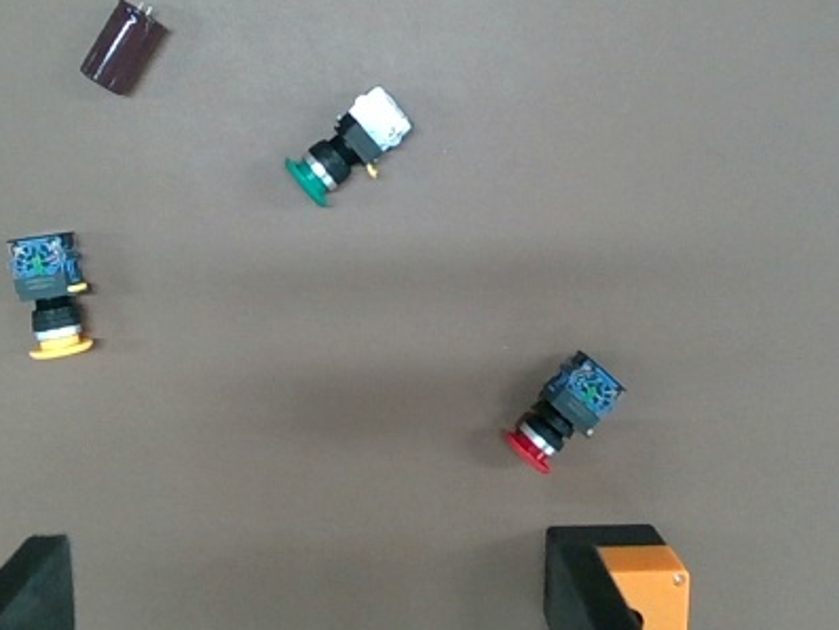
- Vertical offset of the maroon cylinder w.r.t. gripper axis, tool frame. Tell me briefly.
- The maroon cylinder is 156 millimetres up.
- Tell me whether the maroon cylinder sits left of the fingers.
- yes
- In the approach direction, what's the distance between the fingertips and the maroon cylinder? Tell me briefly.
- It's 348 millimetres.
